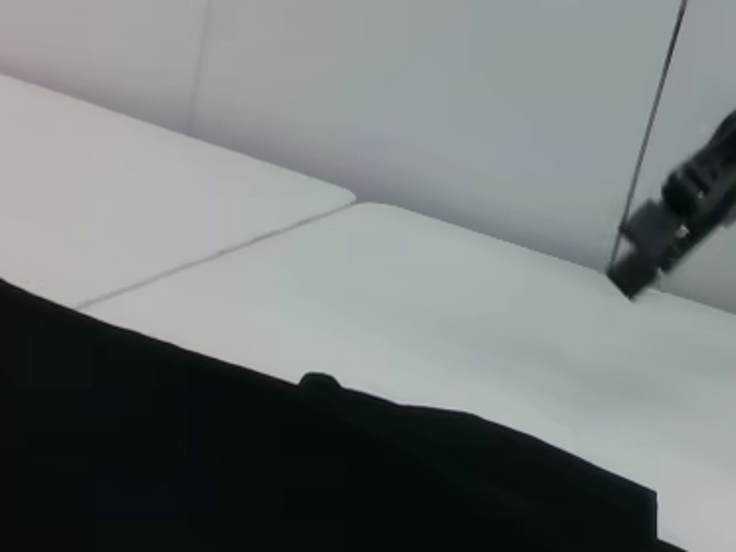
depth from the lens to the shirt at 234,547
Somewhere near 43.8 cm.

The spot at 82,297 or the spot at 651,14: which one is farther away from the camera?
I'd go with the spot at 651,14.

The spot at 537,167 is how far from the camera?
Depth: 84.2 cm.

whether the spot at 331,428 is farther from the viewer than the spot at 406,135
No

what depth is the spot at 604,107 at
It's about 81.2 cm away.

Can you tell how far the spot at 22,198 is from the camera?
The camera is 74.2 cm from the spot at 22,198.

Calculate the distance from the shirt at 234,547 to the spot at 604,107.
It comes to 47.7 cm.

